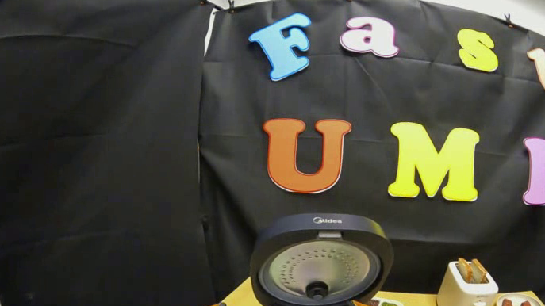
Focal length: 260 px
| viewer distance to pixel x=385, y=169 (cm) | 79 |
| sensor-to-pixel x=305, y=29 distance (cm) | 92 |
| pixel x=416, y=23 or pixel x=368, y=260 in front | pixel x=368, y=260 |
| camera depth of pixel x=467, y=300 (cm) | 36 |
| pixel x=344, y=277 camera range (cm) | 35 |
